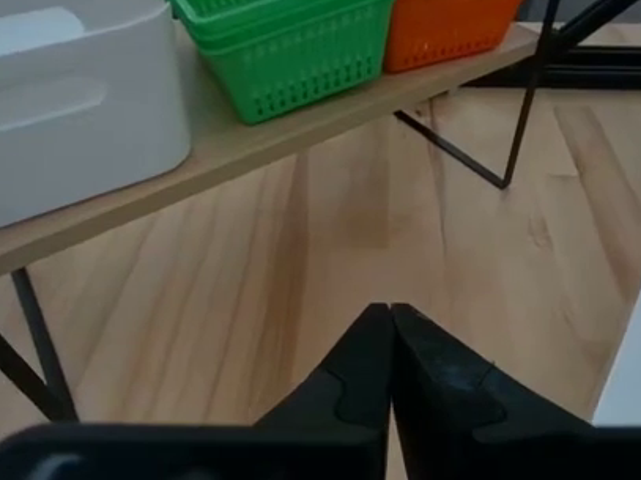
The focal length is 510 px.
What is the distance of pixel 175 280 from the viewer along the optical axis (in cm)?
41.3

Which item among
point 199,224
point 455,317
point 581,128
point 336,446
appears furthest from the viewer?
point 581,128

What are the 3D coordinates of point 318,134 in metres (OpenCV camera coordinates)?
(0.000, -0.062, 0.301)

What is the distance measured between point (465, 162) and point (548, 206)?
0.301 ft

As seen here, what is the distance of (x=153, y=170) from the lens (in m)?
0.263

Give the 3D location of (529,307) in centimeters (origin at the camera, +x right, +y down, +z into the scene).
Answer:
(15.9, 5.1, 37.7)

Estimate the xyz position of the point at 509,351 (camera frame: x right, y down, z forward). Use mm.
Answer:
(134, 79, 352)

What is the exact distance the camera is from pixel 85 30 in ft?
0.670

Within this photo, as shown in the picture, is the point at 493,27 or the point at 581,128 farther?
the point at 581,128

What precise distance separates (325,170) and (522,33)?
8.44 inches

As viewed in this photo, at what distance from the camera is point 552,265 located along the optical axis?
404 millimetres

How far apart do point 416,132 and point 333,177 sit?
0.114 m

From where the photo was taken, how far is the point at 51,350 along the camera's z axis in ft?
1.221

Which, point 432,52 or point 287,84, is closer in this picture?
point 287,84

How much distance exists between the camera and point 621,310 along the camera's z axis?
370mm

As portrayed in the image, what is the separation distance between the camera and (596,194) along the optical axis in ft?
1.511

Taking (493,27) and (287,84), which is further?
(493,27)

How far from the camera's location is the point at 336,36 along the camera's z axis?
10.60 inches

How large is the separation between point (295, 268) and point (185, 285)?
8.8 centimetres

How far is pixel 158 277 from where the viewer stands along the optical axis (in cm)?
41.7

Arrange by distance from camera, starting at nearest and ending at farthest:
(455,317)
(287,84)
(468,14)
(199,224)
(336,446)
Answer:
(336,446), (287,84), (468,14), (455,317), (199,224)

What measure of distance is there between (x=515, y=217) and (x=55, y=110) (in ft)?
1.196

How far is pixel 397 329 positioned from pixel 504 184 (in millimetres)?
416
